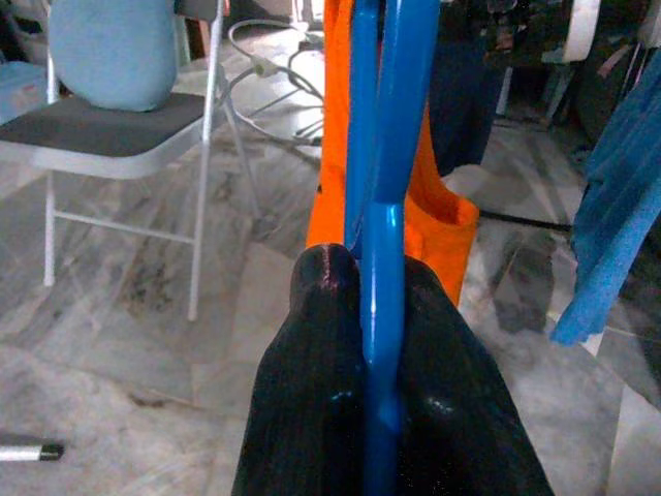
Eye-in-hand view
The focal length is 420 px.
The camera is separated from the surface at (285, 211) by 131 cm.
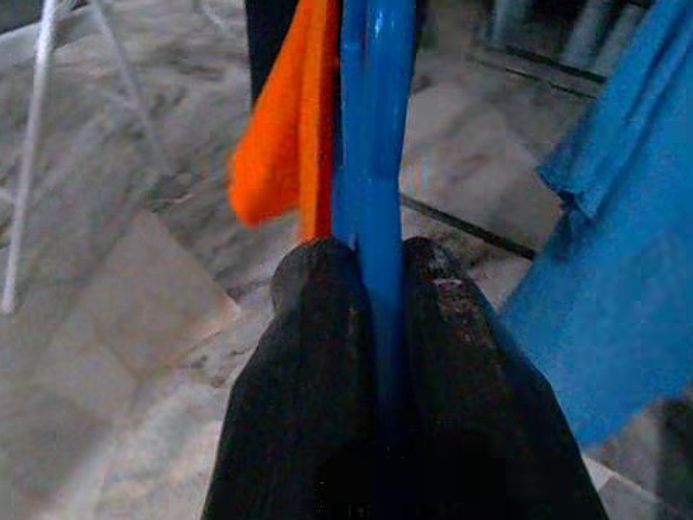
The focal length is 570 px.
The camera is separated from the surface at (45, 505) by 74 cm.
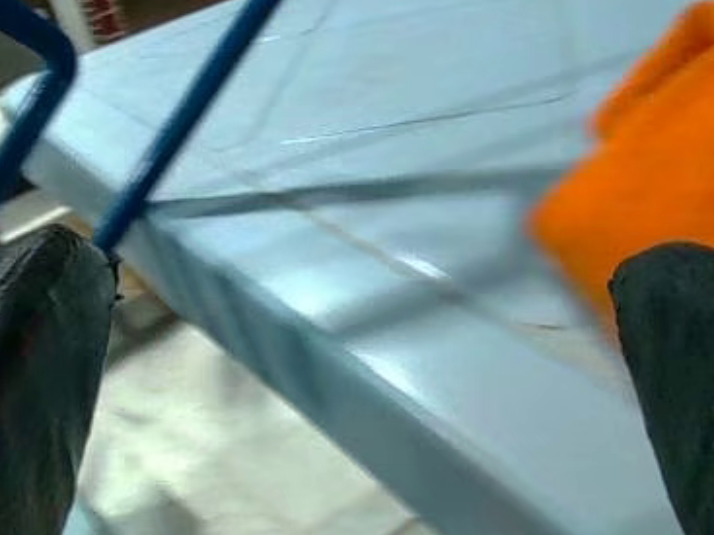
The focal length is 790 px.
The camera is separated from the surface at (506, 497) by 15 cm.
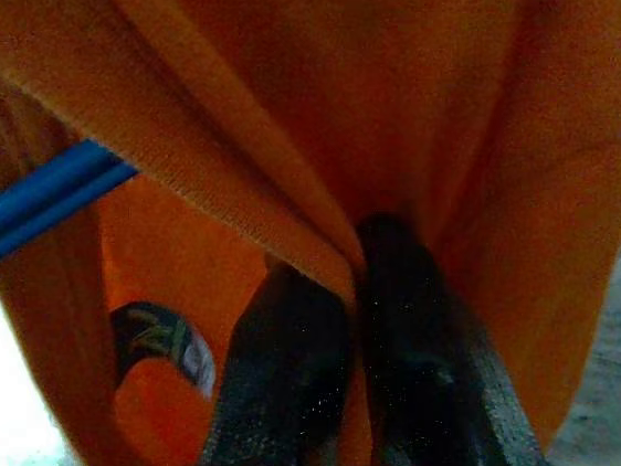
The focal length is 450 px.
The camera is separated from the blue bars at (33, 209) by 9 cm.
